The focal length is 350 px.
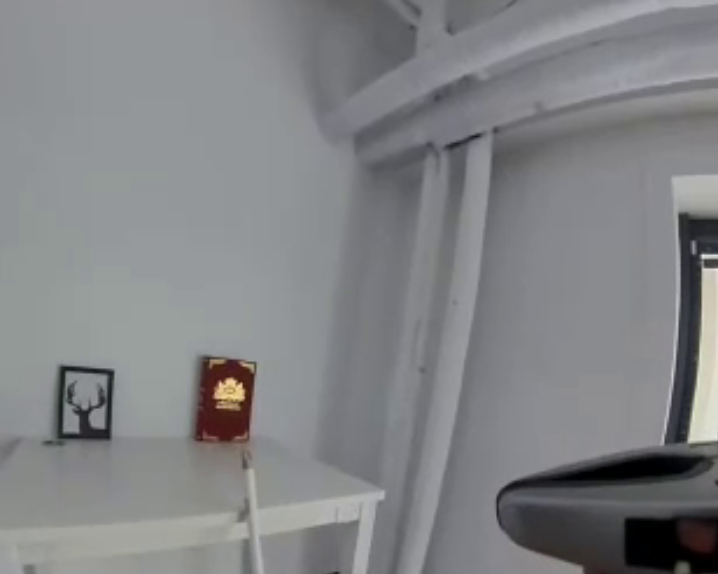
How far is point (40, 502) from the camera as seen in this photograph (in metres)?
0.38

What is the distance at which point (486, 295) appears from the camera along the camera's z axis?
129.8 centimetres

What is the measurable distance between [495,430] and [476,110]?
1.10m

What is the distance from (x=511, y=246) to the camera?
128.0cm

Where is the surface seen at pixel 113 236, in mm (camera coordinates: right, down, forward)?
(-697, -181, 933)

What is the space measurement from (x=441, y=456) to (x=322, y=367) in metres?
0.58

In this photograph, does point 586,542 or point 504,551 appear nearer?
point 586,542

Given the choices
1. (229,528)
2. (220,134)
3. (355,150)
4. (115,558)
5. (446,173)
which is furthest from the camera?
(355,150)

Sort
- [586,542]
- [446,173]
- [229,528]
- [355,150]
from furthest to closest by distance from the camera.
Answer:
[355,150] → [446,173] → [229,528] → [586,542]

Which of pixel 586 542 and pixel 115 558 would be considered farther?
pixel 115 558

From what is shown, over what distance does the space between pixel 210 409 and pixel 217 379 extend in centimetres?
10.0

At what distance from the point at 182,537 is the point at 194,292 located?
770 millimetres

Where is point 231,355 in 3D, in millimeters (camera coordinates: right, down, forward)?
(-425, 214, 1124)

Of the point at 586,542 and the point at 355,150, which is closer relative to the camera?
the point at 586,542

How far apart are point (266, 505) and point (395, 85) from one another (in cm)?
129.4

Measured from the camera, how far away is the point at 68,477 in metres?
0.51

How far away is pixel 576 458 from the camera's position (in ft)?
2.90

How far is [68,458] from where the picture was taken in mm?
602

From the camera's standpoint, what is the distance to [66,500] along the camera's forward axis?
0.41 metres

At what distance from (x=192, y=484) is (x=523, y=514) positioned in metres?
0.71

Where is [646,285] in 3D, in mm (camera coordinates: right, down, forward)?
(846, -57, 904)

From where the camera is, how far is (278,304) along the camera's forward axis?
4.155 ft

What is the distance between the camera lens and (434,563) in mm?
1071
